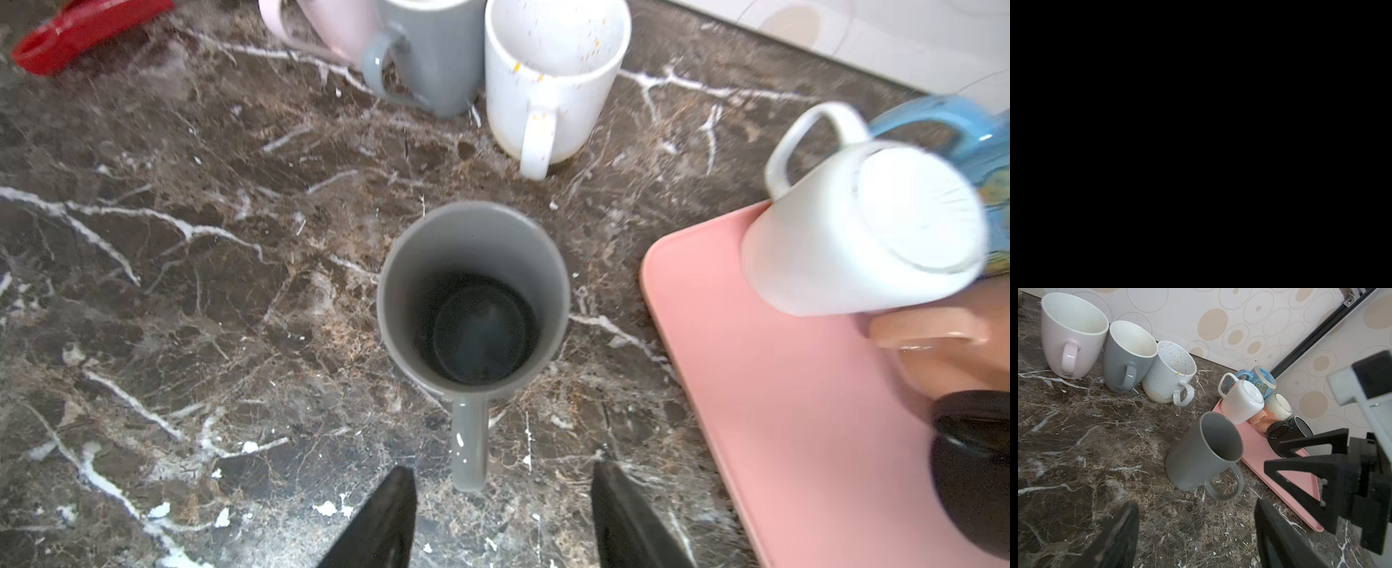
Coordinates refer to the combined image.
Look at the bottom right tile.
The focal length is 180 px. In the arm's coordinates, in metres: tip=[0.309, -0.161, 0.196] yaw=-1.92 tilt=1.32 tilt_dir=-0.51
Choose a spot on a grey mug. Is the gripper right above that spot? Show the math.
Grey mug: pixel (1204, 452)
Going straight down, the gripper lands at: (1102, 566)
Gap right in the picture ≈ 0.070 m
Gap up in the picture ≈ 0.104 m
Picture right, in the arm's axes = (cos(yaw), sin(yaw)) = (cos(-1.92), sin(-1.92)) = (-0.342, -0.940)
Picture up, in the arm's axes = (-sin(yaw), cos(yaw)) = (0.940, -0.342)
Move = gap right * picture right + gap up * picture up = 0.070 * (-0.342, -0.940) + 0.104 * (0.940, -0.342) = (0.074, -0.101) m
Goal = tip + move = (0.309, -0.161) + (0.074, -0.101) = (0.383, -0.262) m
Distance to move = sqrt(0.074^2 + (-0.101)^2) = 0.125 m
Lined up (within 0.02 m)? 0.125 >= 0.02, so no
